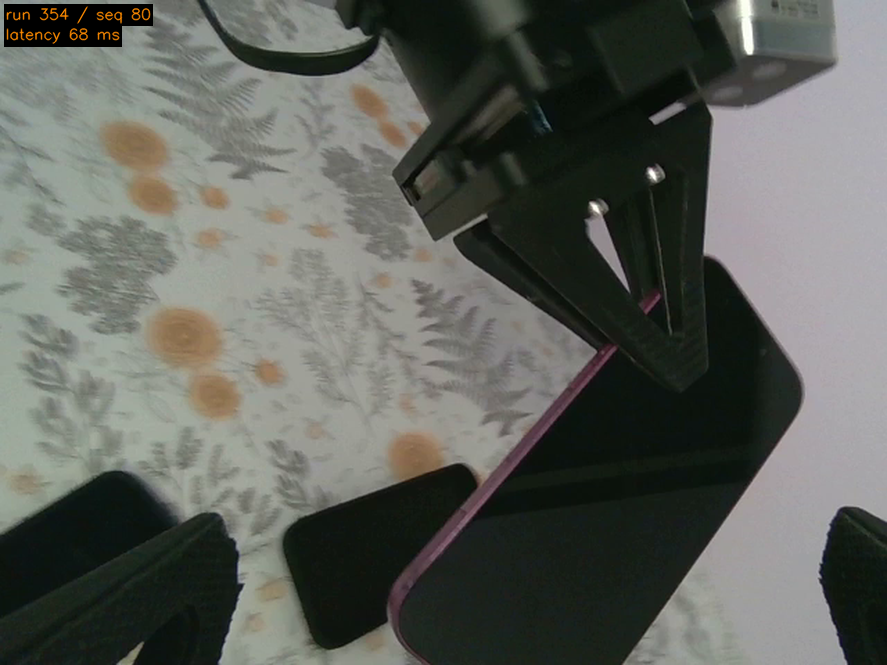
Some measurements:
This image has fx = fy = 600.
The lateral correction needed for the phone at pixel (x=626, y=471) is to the right.
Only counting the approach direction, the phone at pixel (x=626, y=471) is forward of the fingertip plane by 0.072 m.
